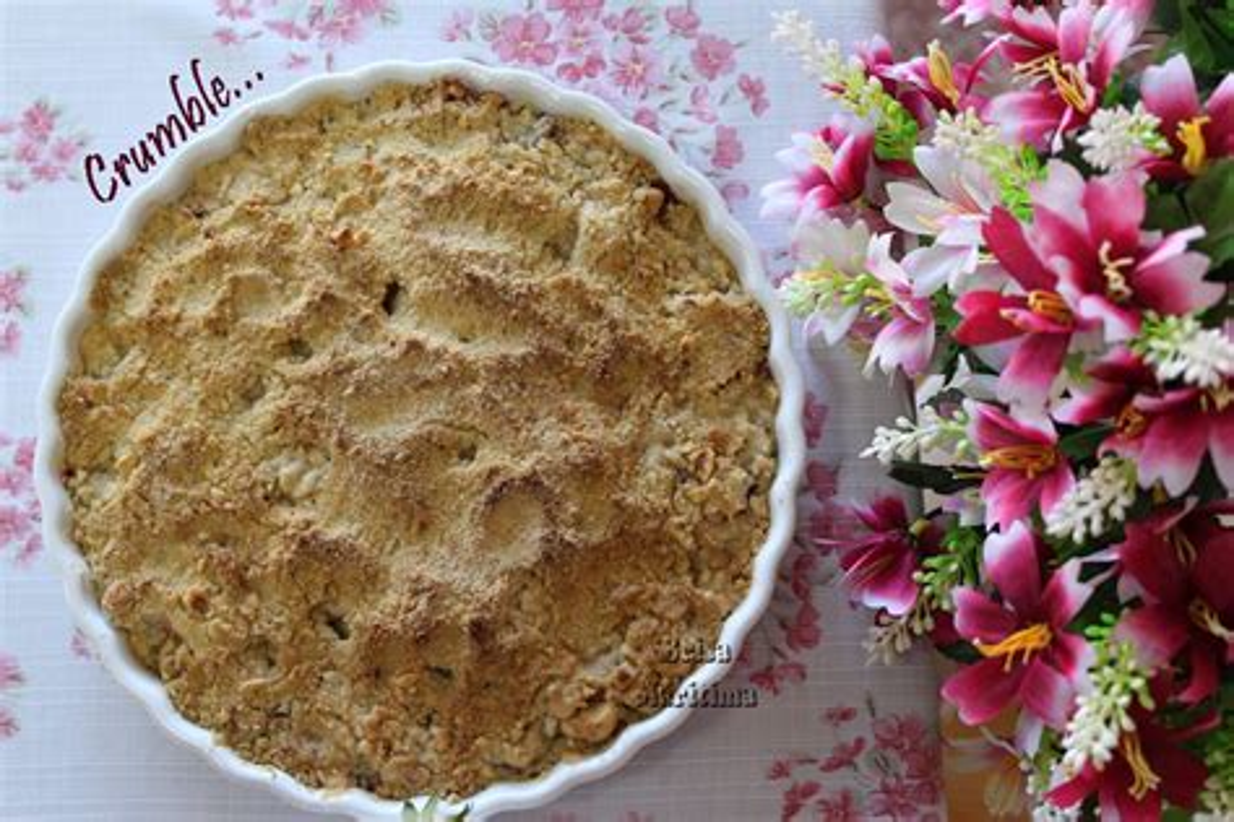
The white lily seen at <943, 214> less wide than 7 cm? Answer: Yes.
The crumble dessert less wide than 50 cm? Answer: Yes.
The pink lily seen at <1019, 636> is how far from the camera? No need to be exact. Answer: 79 cm.
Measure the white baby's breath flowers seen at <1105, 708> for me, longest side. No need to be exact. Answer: 4 cm.
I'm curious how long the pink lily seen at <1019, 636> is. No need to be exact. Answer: 7 cm.
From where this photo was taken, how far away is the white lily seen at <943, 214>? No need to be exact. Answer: 82 cm.
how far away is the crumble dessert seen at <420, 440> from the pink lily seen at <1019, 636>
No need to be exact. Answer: 25 cm.
